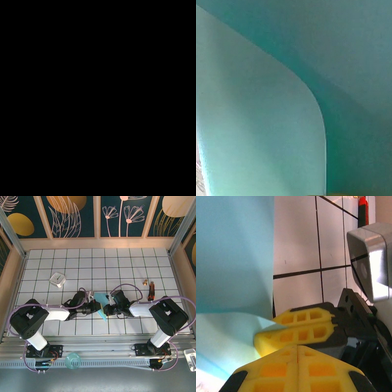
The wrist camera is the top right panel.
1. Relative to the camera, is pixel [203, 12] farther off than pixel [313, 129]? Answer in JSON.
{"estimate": true}
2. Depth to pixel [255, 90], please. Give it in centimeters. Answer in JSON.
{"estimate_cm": 10.8}
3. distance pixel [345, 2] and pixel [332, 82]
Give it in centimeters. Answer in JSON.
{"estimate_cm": 2.0}
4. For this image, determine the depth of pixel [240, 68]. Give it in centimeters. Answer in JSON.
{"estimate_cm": 11.1}
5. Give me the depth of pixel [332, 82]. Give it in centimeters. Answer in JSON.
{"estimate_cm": 9.4}
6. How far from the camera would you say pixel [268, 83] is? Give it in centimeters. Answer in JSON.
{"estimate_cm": 10.5}
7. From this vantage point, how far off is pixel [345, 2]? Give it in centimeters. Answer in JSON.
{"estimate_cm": 9.2}
